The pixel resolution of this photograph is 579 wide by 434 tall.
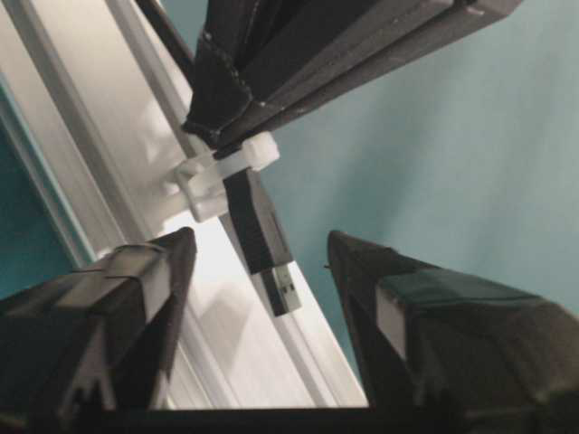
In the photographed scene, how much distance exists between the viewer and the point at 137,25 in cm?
17.9

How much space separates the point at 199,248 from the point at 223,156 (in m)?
0.033

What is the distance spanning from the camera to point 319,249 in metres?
0.226

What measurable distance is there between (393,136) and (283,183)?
0.063 metres

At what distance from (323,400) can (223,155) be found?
85 millimetres

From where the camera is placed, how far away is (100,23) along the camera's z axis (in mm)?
174

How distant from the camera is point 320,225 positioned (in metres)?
0.229

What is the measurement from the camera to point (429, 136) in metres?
0.267

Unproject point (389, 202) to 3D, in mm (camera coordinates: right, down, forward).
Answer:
(47, -5, 247)

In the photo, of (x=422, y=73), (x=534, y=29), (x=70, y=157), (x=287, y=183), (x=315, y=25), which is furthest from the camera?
(x=534, y=29)

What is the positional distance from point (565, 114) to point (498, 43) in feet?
0.188

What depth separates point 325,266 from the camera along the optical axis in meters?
0.217

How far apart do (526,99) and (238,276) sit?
21.0 cm

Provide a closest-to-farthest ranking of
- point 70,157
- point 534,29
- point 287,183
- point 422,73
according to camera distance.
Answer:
point 70,157, point 287,183, point 422,73, point 534,29

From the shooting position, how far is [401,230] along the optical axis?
0.810ft

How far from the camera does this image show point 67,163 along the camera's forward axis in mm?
161

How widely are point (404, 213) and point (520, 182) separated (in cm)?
8.0

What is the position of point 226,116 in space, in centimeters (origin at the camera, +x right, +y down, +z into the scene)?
(-1.3, -2.4, 14.0)

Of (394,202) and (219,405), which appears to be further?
(394,202)

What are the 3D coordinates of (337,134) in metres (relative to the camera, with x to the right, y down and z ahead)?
(0.025, -0.033, 0.243)

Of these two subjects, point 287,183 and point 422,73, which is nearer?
point 287,183

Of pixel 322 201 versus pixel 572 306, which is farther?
pixel 572 306

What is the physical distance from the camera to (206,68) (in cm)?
13.5
